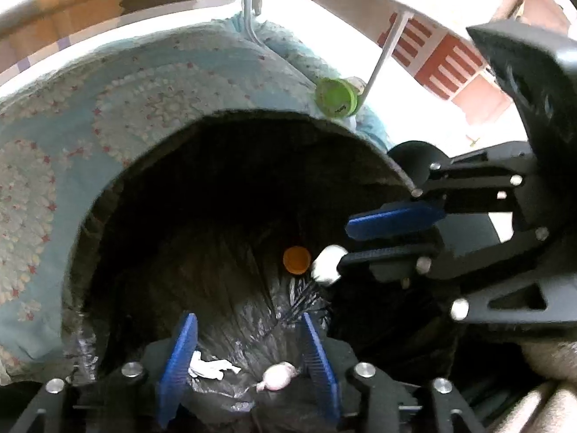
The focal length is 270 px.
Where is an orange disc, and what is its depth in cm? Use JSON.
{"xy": [295, 259], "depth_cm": 29.2}
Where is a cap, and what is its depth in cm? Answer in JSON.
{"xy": [325, 264], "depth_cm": 14.8}
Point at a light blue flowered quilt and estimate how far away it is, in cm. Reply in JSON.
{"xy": [30, 179], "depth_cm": 25.4}
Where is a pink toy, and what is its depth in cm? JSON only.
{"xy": [277, 376], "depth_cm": 25.4}
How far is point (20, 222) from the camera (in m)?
0.240
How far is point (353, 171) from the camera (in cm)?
17.7
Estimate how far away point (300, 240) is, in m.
0.286
